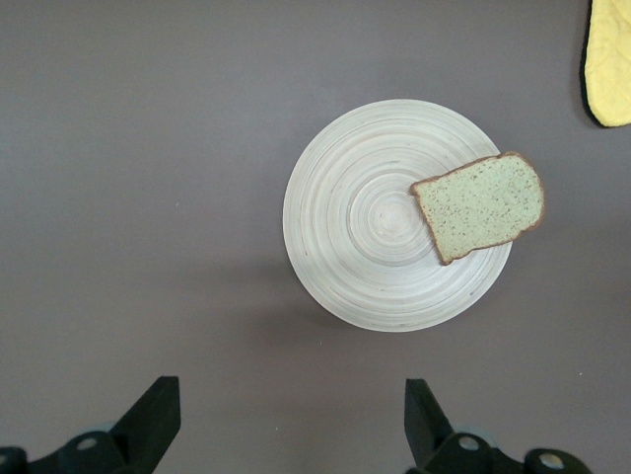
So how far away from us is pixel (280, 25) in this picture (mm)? Pixel (280, 25) is at a depth of 483 millimetres.
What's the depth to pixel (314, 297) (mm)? Measured from the camera, pixel (314, 297) is 541 millimetres away.
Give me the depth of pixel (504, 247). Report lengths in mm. In camera coordinates, pixel (504, 247) has a depth of 496 millimetres.
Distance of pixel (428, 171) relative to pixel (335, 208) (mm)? Straight-line distance, pixel (335, 208) to pixel (428, 171): 131 millimetres.
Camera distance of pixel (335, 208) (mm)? Pixel (335, 208) lies at roughly 510 millimetres from the camera.
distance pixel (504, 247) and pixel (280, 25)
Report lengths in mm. The distance of pixel (504, 247) from pixel (280, 25) is about 405 millimetres.
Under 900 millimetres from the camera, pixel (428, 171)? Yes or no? Yes.
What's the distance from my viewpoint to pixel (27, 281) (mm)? The depth of pixel (27, 281) is 529 millimetres.
